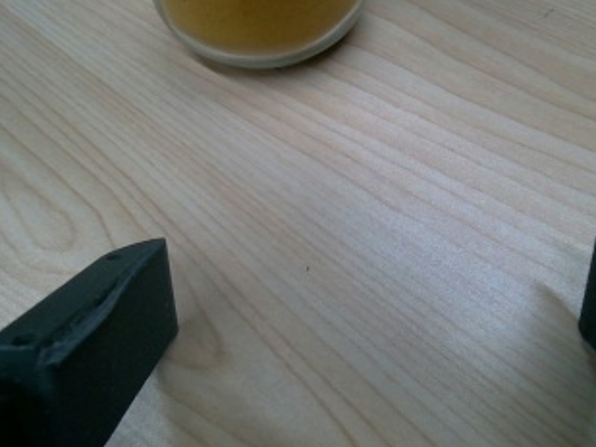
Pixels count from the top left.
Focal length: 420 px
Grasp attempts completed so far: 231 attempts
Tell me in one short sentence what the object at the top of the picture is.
It is the bottom part of a clear, rounded container with something amber-brown inside.

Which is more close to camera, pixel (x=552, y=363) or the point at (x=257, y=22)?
pixel (x=552, y=363)

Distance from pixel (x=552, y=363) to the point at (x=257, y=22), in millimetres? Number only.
105

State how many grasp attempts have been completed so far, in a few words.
231 attempts

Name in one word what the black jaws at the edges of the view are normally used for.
Gripping

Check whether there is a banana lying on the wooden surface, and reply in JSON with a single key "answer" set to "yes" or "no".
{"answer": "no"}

